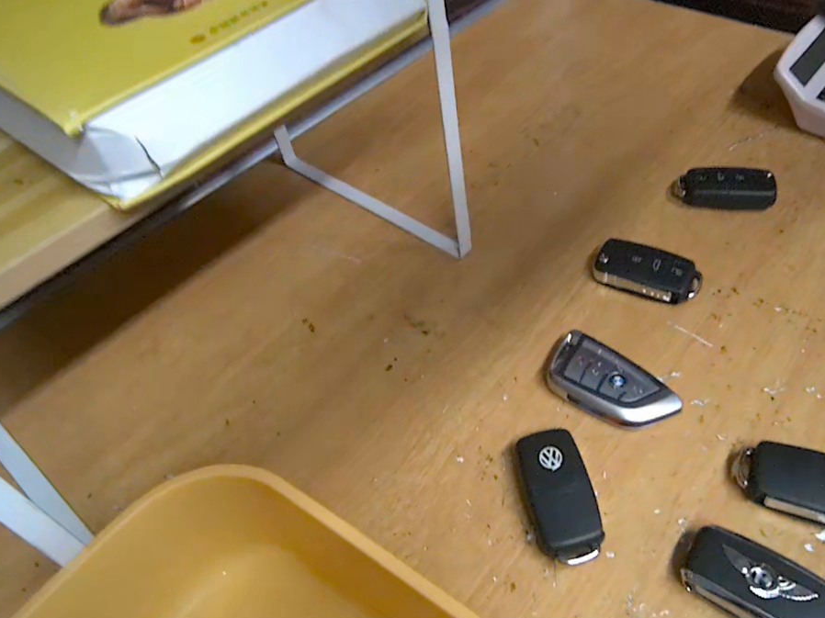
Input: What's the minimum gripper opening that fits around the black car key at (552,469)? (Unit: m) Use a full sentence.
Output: For the black car key at (552,469), the width is 0.033 meters.
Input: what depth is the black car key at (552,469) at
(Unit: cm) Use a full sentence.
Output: From where the picture was taken, the black car key at (552,469) is about 32.0 centimeters away.
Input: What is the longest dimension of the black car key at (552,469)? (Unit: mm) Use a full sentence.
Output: End to end, the black car key at (552,469) spans about 65 millimeters.
